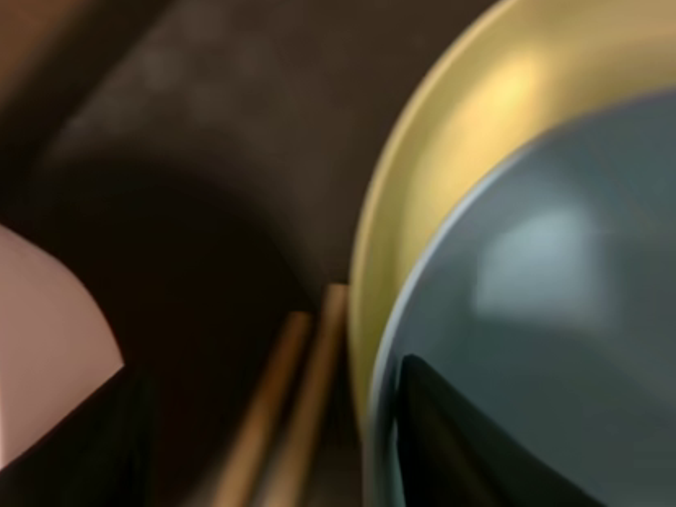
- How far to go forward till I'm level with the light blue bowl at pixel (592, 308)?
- About 0.020 metres
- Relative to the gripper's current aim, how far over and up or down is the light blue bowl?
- Right: 0.069 metres, up: 0.007 metres
